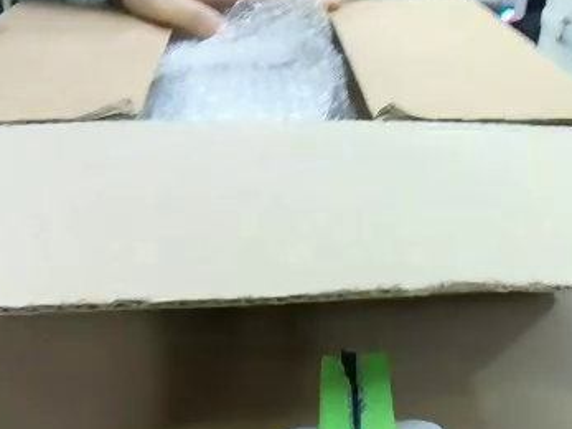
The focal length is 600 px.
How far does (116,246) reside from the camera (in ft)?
0.467

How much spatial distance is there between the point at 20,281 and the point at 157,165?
72mm

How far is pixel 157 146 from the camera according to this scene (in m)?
0.207

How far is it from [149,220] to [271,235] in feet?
0.109

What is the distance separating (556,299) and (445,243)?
0.654 feet

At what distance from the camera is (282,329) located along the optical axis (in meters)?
0.287

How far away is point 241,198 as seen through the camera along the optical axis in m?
0.168

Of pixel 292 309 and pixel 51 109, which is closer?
pixel 51 109

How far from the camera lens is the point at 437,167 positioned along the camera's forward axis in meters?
0.196

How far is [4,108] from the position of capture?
9.49 inches

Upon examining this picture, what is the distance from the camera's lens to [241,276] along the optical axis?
13.3cm

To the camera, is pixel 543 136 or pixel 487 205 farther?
pixel 543 136

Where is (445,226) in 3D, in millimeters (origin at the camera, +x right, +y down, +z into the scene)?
(43, 3, 156)

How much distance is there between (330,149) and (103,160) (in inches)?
3.08

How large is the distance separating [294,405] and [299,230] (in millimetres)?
123

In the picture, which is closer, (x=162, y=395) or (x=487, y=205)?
(x=487, y=205)

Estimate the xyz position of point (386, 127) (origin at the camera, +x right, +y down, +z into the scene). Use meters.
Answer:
(0.040, -0.035, 0.234)

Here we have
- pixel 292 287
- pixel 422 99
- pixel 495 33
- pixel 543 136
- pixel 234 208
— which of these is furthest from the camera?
pixel 495 33

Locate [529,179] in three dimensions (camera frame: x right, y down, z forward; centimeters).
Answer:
(8.3, -1.2, 19.2)

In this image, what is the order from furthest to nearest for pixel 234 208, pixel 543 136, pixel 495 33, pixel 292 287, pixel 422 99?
pixel 495 33 > pixel 422 99 > pixel 543 136 > pixel 234 208 > pixel 292 287

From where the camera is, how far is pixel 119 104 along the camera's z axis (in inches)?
9.76

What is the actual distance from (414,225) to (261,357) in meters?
0.138

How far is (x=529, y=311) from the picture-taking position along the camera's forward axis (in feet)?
0.986
